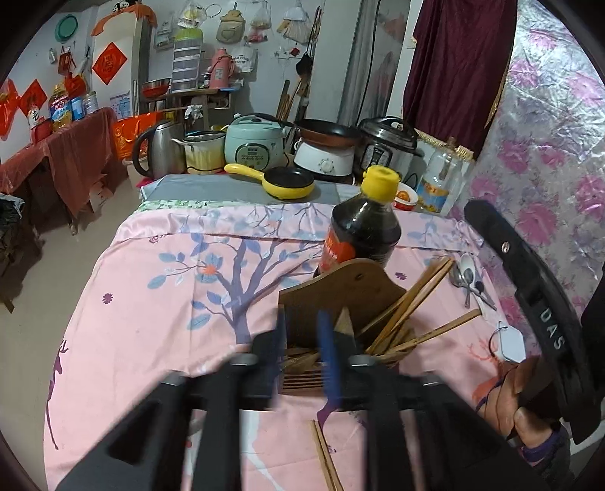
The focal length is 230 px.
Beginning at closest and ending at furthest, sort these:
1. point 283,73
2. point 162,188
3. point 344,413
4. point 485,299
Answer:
1. point 344,413
2. point 485,299
3. point 162,188
4. point 283,73

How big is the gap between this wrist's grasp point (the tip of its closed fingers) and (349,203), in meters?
0.135

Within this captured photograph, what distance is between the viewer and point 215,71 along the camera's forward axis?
1313 millimetres

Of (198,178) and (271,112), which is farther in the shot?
(271,112)

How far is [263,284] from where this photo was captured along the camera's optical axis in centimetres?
40.9

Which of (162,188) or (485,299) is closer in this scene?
(485,299)

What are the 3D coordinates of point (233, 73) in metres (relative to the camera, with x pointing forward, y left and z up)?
(1.494, 0.610, 1.608)

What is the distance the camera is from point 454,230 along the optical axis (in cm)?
62.7

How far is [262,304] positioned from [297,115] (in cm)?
207.8

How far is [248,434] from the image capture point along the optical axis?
0.230 meters

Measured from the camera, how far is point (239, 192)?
2.095 feet

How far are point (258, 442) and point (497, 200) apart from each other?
788mm

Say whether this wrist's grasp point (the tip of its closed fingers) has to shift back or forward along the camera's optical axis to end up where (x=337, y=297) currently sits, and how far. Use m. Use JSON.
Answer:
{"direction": "forward", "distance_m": 0.100}

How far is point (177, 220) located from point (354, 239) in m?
0.439

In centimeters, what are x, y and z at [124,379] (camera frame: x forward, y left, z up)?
(23.4, 26.9, -18.3)

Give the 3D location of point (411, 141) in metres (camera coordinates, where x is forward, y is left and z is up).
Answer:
(0.764, -0.423, 0.454)

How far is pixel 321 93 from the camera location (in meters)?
1.726

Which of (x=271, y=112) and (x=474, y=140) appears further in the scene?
(x=271, y=112)

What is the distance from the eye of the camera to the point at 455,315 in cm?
40.9

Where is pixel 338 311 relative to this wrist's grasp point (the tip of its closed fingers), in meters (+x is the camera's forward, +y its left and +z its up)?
(0.116, -0.038, -0.024)

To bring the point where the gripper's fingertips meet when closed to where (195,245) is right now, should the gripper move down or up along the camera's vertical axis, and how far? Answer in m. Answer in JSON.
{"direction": "up", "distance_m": 0.059}

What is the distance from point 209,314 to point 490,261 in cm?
75.1

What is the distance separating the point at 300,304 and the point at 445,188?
2.332ft

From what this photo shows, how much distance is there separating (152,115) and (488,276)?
7.151 feet

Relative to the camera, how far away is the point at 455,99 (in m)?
0.558

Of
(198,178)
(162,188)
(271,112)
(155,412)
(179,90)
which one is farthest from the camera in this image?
(271,112)

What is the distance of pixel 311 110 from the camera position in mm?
1848
